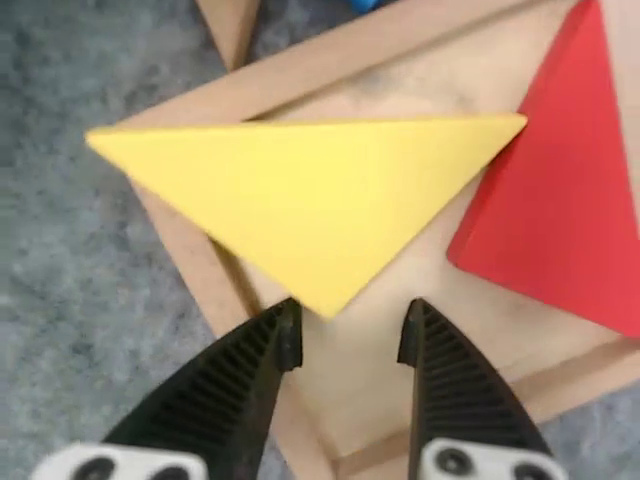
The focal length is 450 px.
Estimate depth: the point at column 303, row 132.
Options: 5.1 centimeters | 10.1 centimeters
10.1 centimeters

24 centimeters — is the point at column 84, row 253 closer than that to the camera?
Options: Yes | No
Yes

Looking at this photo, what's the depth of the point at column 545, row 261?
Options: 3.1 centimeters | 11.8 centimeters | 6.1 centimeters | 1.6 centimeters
11.8 centimeters

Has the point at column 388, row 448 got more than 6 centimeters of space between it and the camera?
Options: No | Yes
Yes

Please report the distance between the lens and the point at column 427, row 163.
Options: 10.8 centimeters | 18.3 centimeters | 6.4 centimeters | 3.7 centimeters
10.8 centimeters

